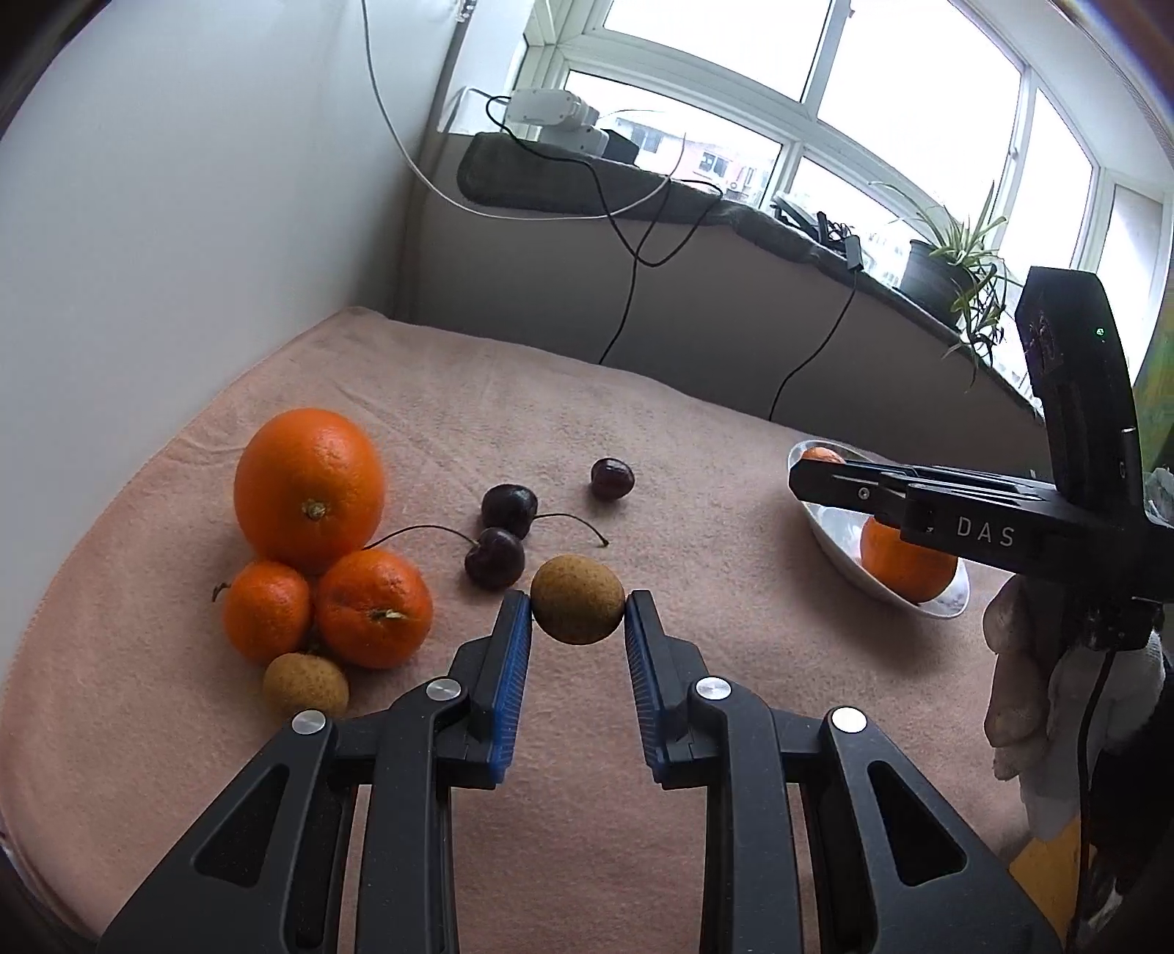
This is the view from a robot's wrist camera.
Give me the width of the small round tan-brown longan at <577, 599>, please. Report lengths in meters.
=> about 0.025 meters
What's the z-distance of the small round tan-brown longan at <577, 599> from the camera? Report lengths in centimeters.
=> about 11.2 centimeters
